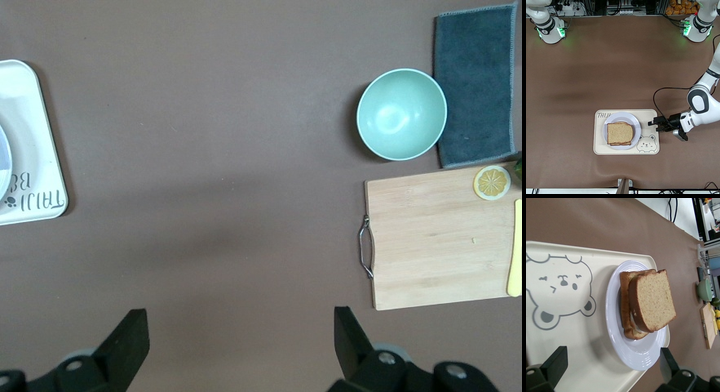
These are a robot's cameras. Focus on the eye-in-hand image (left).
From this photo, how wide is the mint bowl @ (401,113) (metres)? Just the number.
0.131
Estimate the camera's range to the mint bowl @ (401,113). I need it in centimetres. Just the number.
50.6
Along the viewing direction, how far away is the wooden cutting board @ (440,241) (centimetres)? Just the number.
54.0
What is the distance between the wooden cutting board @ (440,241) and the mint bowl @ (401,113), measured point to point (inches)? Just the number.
9.0
